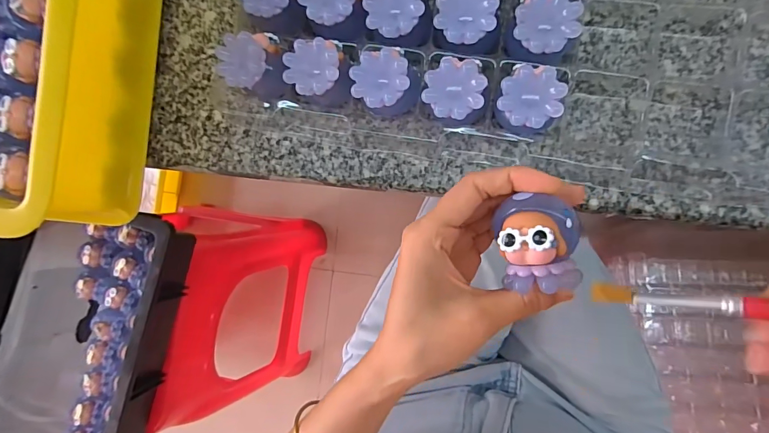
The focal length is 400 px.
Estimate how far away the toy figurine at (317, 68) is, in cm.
28.1
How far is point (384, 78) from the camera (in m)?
0.257
